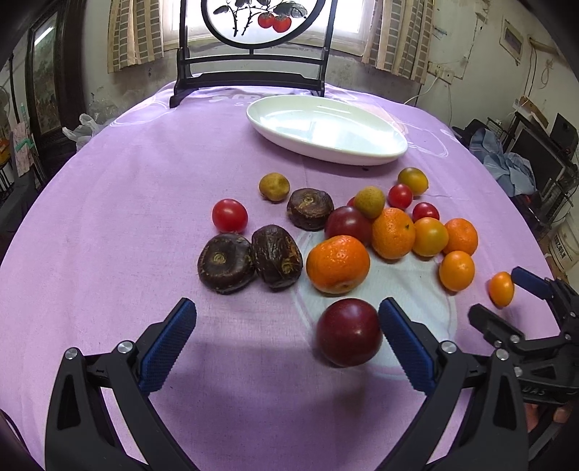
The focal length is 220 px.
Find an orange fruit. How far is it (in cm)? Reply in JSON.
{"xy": [338, 263], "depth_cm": 13.3}
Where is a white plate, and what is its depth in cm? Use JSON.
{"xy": [328, 129], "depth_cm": 33.4}
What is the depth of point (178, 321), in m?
0.09
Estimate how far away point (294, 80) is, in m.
0.43
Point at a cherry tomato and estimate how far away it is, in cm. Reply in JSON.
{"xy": [230, 215], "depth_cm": 16.9}
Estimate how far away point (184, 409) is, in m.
0.09
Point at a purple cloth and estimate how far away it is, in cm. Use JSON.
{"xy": [101, 257], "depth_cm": 14.9}
